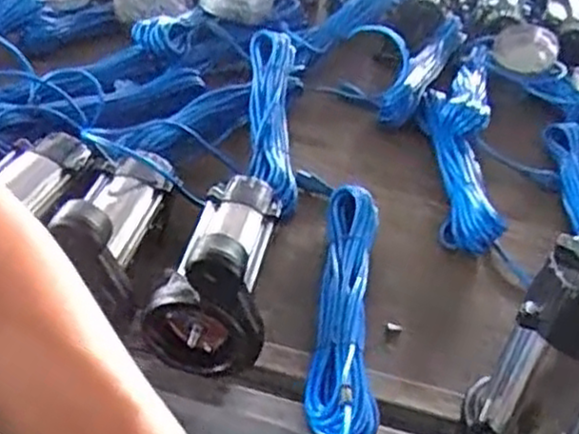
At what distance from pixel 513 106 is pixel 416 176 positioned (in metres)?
0.35

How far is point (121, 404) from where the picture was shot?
1.125ft

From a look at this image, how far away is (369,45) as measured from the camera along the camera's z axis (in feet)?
4.36

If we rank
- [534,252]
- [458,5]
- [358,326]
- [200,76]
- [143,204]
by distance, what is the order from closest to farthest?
[358,326] → [143,204] → [534,252] → [200,76] → [458,5]

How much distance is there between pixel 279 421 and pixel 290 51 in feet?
2.31

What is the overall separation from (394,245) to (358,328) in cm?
25.3

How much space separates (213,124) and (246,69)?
18.8 centimetres

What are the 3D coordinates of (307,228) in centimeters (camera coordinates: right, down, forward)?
(2.3, 1.6, 97.4)

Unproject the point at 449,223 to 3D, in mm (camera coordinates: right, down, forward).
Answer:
(211, 8, 975)

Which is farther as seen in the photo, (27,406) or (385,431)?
(385,431)

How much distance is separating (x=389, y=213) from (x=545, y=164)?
0.29 metres

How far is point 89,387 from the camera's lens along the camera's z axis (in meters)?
0.35

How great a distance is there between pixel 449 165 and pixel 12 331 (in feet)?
2.69

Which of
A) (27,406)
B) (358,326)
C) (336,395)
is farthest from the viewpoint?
(358,326)

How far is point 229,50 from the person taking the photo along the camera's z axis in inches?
50.05

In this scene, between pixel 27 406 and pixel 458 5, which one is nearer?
pixel 27 406

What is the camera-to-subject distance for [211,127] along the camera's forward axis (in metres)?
1.07

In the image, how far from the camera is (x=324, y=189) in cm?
103.8

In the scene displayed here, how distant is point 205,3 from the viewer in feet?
4.35

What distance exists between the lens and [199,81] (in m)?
1.14

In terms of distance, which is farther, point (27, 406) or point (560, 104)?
point (560, 104)

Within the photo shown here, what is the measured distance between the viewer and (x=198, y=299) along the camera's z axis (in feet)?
2.30

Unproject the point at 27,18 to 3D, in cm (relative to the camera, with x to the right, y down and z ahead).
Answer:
(-46.5, -35.2, 125.1)
